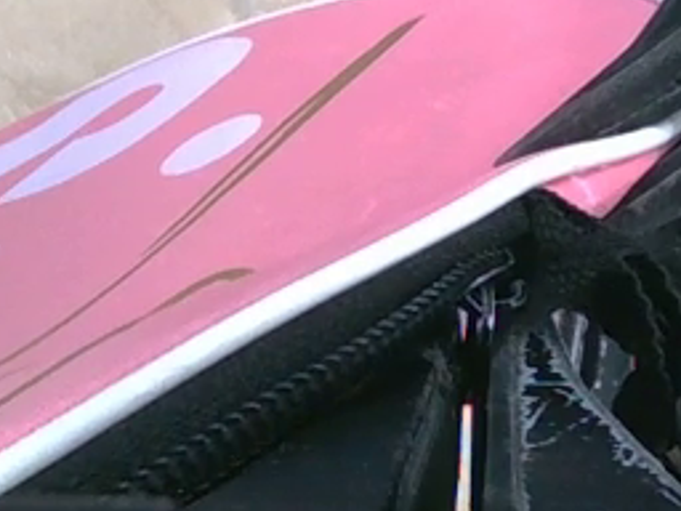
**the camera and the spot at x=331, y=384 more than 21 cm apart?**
No

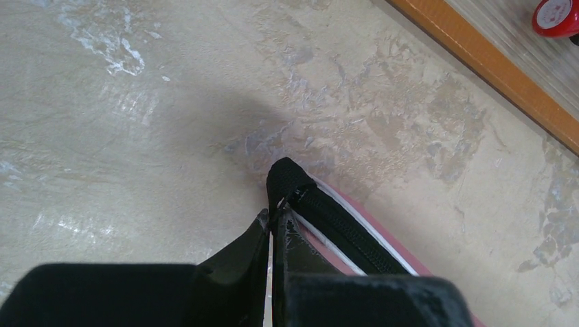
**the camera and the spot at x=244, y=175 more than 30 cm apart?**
No

